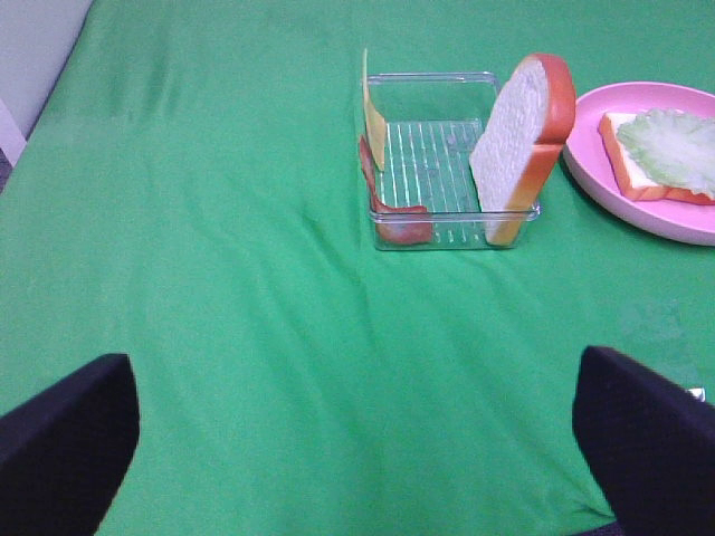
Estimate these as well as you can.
When pixel x=667, y=489 and pixel x=549, y=346 are compared by distance to the camera, the closer is pixel x=667, y=489.
The camera's distance to pixel x=401, y=404 comes out to 37 cm.
The estimated depth of pixel x=173, y=227 from the camera is 47 cm.
Pixel x=321, y=227 is more remote from the camera than pixel x=417, y=343 by 7 cm.
The distance between the lens and pixel x=545, y=412 is 37 cm.
